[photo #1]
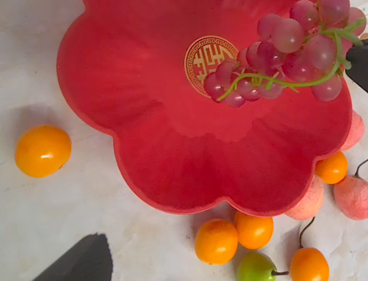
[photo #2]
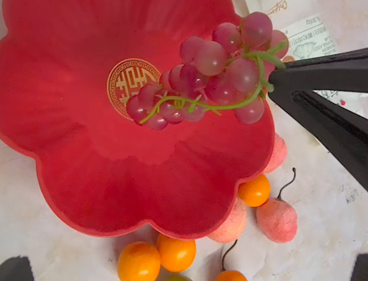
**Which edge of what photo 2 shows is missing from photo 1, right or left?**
right

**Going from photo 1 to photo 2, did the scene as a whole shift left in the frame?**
yes

